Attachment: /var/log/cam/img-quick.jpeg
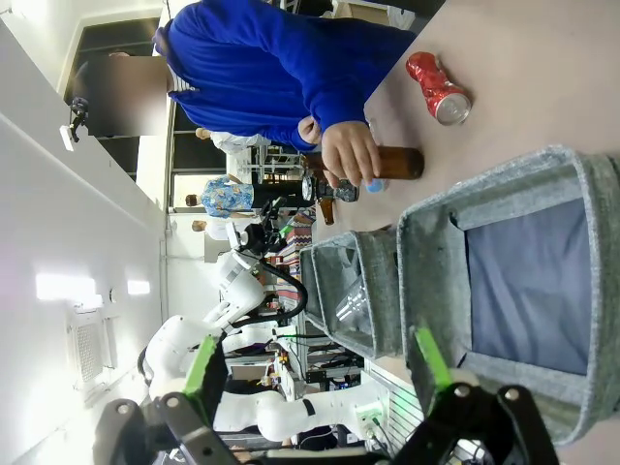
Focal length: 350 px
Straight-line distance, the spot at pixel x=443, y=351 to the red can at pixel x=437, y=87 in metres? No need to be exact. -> ~0.35 m
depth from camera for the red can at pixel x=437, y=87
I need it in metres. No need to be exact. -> ~0.41 m
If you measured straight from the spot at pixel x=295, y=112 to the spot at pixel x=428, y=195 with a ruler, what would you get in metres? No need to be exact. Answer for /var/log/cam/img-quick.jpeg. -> ~0.49 m
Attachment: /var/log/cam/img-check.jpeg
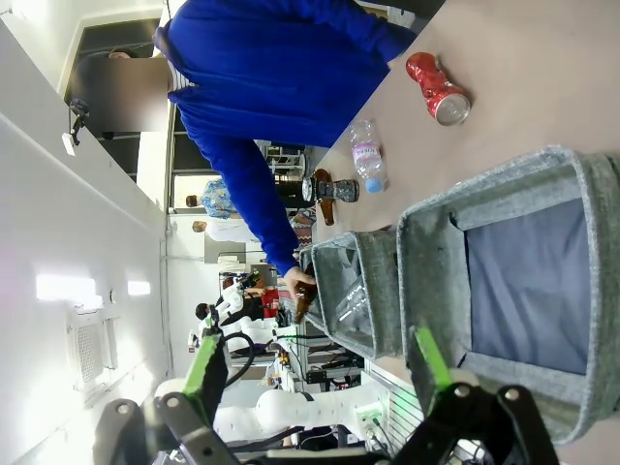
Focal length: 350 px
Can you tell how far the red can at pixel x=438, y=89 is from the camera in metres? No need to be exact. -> ~0.41 m
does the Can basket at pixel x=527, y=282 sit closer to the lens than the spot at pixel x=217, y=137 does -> yep
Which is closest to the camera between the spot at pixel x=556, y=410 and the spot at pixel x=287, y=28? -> the spot at pixel x=556, y=410
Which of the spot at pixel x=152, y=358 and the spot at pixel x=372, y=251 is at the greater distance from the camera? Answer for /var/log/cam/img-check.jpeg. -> the spot at pixel x=152, y=358
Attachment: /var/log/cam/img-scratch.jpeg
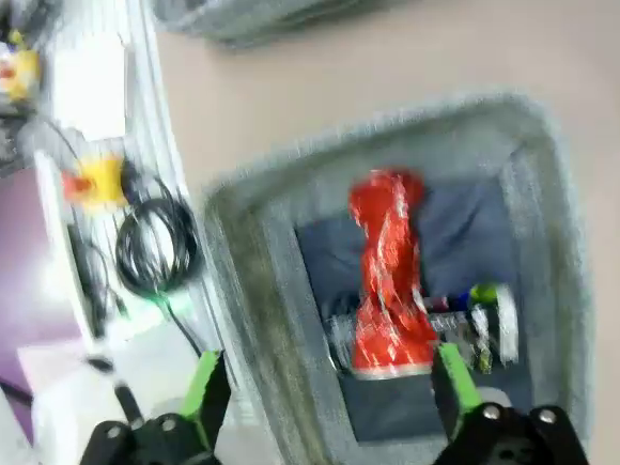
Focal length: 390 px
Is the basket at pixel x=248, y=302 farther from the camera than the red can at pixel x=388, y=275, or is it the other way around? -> the basket
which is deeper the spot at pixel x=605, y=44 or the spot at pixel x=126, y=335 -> the spot at pixel x=126, y=335
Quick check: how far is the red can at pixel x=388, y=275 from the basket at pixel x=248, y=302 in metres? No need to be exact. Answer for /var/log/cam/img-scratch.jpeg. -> ~0.10 m
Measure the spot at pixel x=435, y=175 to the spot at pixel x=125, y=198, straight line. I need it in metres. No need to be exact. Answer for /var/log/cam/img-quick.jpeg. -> ~4.01 m
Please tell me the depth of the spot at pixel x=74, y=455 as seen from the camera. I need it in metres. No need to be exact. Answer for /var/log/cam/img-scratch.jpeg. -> ~0.31 m
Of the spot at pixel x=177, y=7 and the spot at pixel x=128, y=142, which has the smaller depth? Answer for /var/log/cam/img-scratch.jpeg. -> the spot at pixel x=177, y=7
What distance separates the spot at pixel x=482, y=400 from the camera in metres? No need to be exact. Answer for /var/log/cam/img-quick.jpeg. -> ~0.09 m
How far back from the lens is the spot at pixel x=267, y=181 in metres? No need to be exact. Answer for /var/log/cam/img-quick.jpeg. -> ~4.36 m
